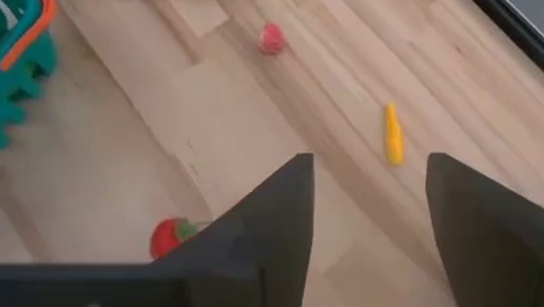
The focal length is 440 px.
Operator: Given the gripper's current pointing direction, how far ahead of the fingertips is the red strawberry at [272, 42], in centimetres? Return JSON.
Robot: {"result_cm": 36.1}
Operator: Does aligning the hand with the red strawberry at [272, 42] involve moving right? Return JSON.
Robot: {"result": false}
